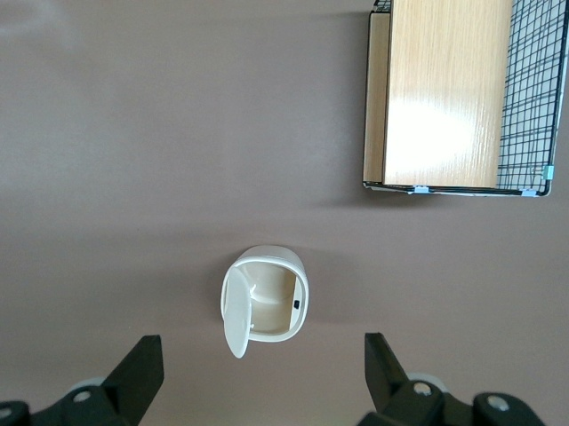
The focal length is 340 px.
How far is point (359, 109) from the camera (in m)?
0.620
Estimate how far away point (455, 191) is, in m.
0.398
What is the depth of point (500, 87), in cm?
45.9
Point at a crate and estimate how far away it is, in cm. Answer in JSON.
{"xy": [540, 22], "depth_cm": 40.6}
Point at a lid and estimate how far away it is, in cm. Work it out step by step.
Pixel: (237, 297)
Edges: (237, 269), (237, 357)
Size in pixels = 357 − 269 = 88 px
Actual size ≈ 12.6 cm
Depth = focal length × actual size / size in pixels = 340 × 12.6 / 88 = 48.7 cm
